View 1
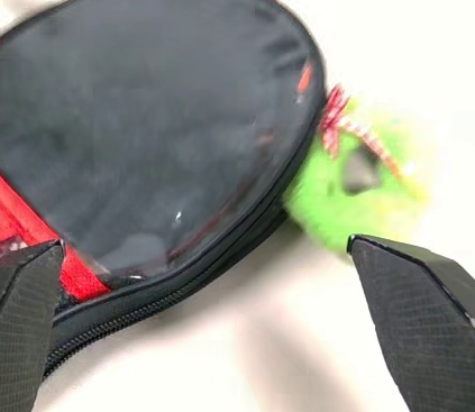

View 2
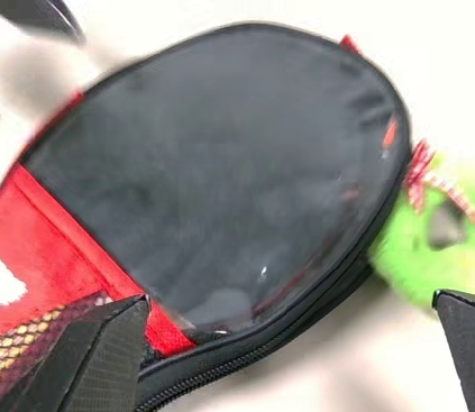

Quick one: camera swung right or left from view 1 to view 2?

left

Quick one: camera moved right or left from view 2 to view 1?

right

